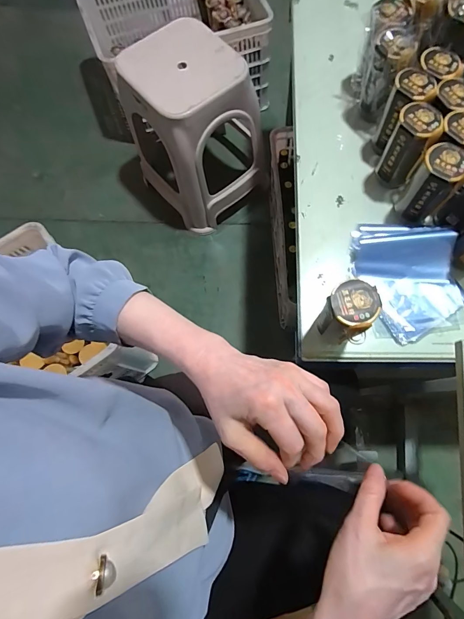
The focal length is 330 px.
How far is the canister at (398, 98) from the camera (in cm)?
59.7
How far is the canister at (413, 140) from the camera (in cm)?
57.8
